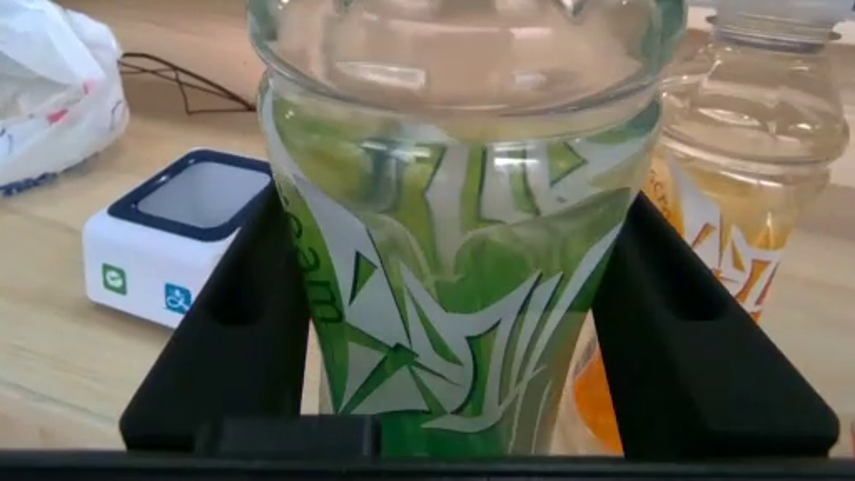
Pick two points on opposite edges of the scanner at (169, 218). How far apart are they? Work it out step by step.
Real size ≈ 12.5 cm
Edges: (110, 307), (215, 150)
Apparent size = √((215 − 110)² + (307 − 150)²) = 189 px
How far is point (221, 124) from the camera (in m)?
0.655
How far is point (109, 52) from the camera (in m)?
0.563
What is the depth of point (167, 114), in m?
0.678
